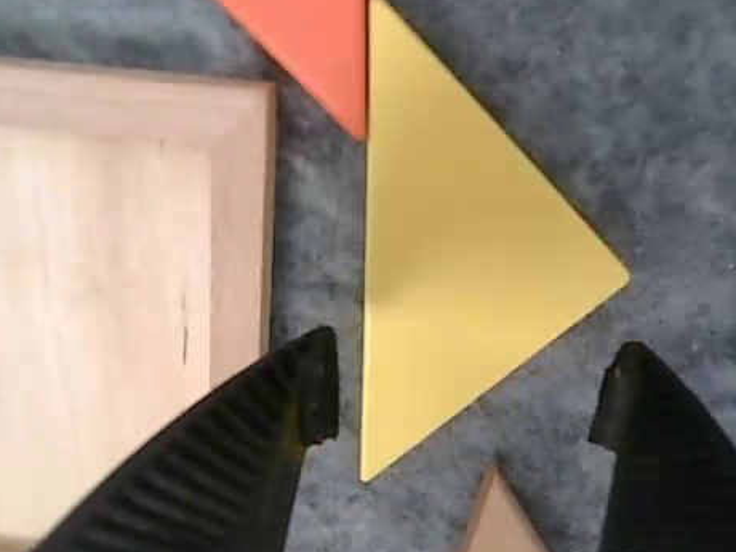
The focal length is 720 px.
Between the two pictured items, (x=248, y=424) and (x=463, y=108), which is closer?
(x=248, y=424)

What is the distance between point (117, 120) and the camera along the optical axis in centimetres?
12.9

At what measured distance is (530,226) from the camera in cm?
13.2

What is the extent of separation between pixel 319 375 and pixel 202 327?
4.4 cm

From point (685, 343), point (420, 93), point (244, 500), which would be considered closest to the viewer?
point (244, 500)

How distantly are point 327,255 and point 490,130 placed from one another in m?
0.041

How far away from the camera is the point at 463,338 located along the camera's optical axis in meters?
0.141

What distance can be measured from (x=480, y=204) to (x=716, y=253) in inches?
1.90

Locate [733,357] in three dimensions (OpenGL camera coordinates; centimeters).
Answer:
(7.5, -1.7, -14.6)

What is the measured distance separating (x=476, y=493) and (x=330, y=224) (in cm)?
7.0

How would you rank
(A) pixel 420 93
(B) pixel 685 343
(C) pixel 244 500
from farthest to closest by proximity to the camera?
(B) pixel 685 343 → (A) pixel 420 93 → (C) pixel 244 500

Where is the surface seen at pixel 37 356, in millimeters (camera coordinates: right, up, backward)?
(-69, -17, -156)

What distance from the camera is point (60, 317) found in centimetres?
15.2

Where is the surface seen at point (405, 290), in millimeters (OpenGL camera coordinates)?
(7, -3, -138)

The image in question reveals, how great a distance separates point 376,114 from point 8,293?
85 millimetres

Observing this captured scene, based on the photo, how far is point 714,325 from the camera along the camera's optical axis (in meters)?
0.144

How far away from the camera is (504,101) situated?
0.129 metres

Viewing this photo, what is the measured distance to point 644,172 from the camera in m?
0.133

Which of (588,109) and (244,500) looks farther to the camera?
(588,109)

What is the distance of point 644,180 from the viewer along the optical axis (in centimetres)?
13.3

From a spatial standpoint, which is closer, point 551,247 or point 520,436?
point 551,247

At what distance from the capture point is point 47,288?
15.0 cm

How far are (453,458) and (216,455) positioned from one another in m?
0.075
